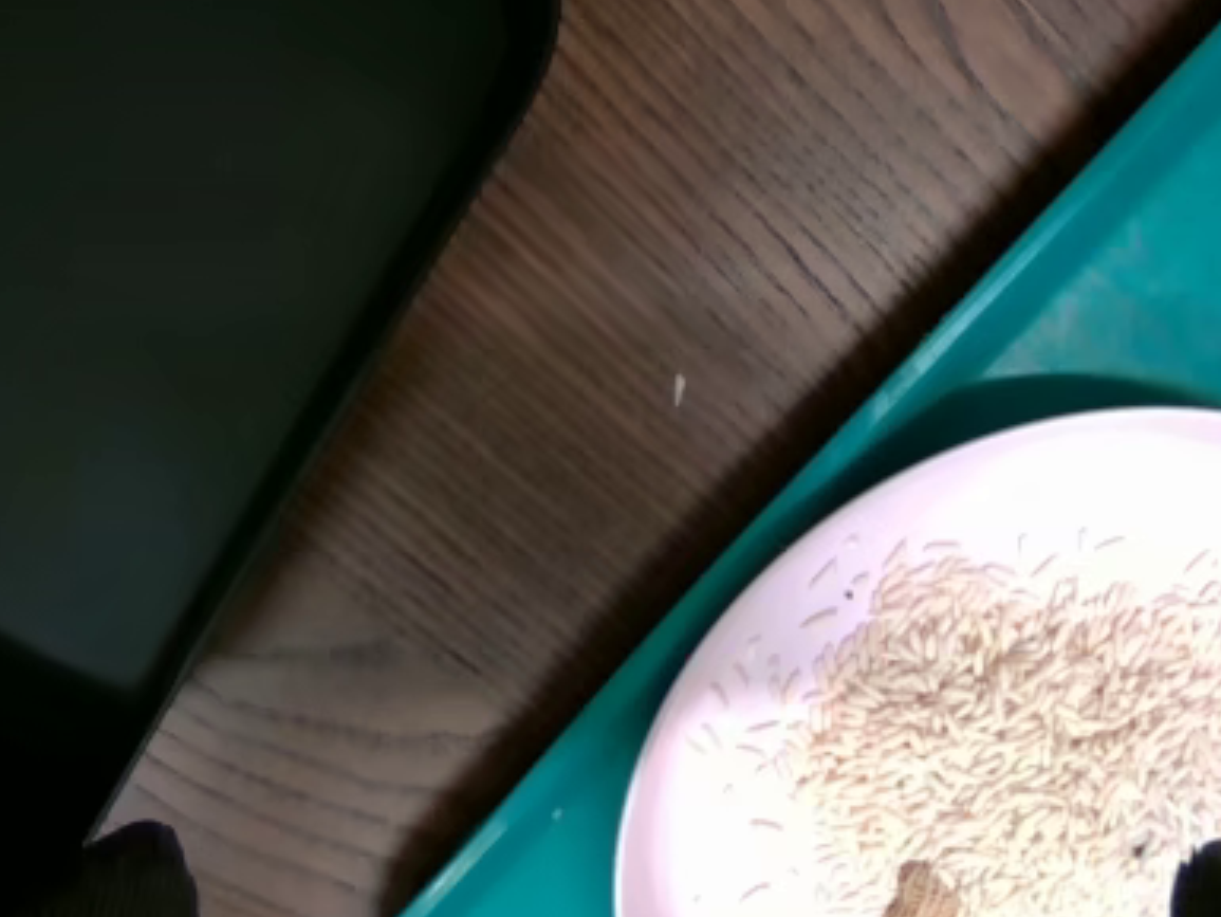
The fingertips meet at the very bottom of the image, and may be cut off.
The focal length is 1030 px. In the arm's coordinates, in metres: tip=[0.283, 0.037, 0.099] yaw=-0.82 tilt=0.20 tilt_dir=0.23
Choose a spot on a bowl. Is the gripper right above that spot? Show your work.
Bowl: pixel (1197, 483)
Spot straight below the gripper: (632, 535)
Error right in the picture ≈ 0.104 m
Error up in the picture ≈ 0.013 m
Picture right, in the arm's axes = (cos(yaw), sin(yaw)) = (cos(-0.82), sin(-0.82)) = (0.682, -0.731)
Picture up, in the arm's axes = (-sin(yaw), cos(yaw)) = (0.731, 0.682)
Move = error right × picture right + error up × picture up = 0.104 × (0.682, -0.731) + 0.013 × (0.731, 0.682) = (0.080, -0.067) m
Goal = tip + move = (0.283, 0.037) + (0.080, -0.067) = (0.363, -0.030) m
Length of the move = √(0.080² + (-0.067)²) = 0.104 m
Lined up (within 0.02 m)? 0.104 ≥ 0.02, so no
